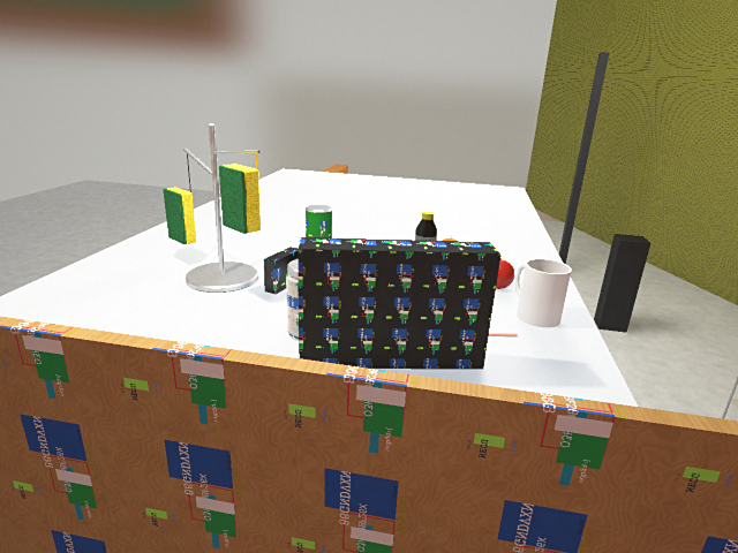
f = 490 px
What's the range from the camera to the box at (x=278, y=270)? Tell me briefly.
98.4 cm or so.
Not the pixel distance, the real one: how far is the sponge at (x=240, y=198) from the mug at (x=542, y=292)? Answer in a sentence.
The distance is about 56.6 cm.
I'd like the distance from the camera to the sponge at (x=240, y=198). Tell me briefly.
Somewhere near 86.6 cm.
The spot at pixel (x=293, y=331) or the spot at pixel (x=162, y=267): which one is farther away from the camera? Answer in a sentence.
That would be the spot at pixel (x=162, y=267).
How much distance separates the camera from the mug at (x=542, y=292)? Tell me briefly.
Estimated at 88.7 cm.
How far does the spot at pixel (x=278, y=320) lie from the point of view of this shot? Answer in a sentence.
The spot at pixel (x=278, y=320) sits about 88.9 cm away.
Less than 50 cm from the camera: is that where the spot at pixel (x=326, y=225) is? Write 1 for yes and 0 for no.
0
